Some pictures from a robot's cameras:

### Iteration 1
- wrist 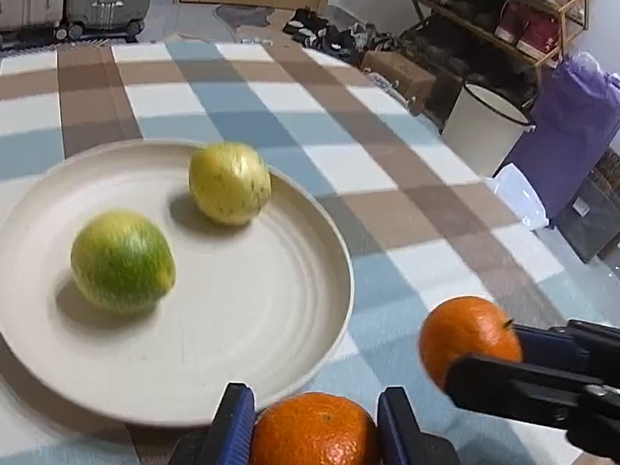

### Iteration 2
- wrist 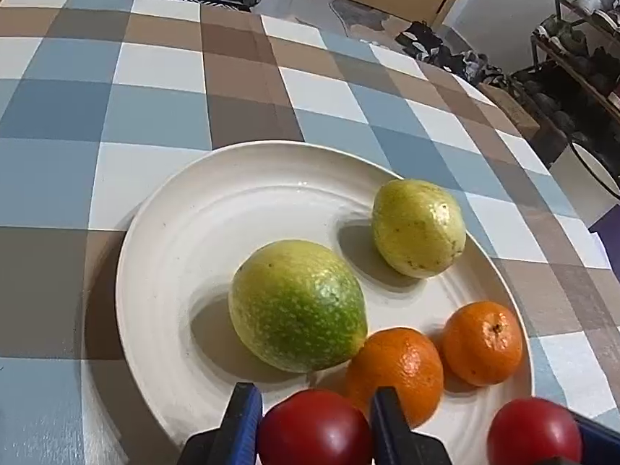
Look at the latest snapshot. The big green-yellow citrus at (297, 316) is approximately 2 inches in width.
